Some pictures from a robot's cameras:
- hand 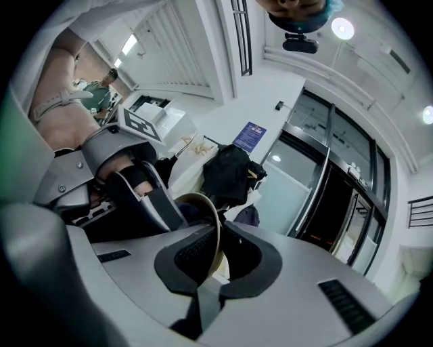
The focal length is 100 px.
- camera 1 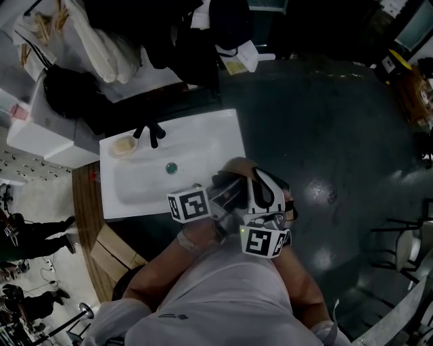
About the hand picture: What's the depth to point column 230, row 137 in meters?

Maybe 1.34 m.

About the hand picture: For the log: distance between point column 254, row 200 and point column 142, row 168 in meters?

Around 0.87 m.

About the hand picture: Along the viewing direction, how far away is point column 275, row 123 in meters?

1.30 m or so.

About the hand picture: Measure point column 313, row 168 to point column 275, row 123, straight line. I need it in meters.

Around 1.02 m.

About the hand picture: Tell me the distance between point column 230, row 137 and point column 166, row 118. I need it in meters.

Best guess: 1.00 m.

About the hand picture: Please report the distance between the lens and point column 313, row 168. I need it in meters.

The camera is 1.40 m from point column 313, row 168.

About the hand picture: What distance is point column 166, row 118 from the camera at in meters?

Maybe 1.32 m.

